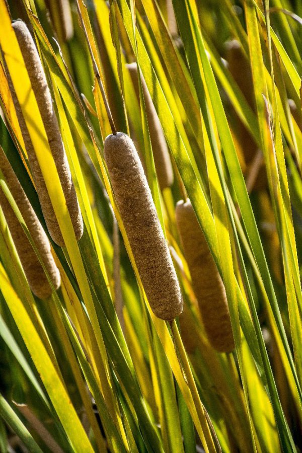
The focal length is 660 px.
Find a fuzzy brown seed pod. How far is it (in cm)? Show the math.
Location: (52, 138)
Endpoints: (23, 22), (62, 245)
Span in pixels = sqrt((62 - 23)^2 + (245 - 22)^2) = 226 px
True span: about 17.5 cm
Depth = focal length * true span / span in pixels = 660 * 17.5 / 226 = 51.1 cm
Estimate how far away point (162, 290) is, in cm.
50.5
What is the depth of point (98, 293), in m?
0.590
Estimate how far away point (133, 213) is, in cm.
47.9
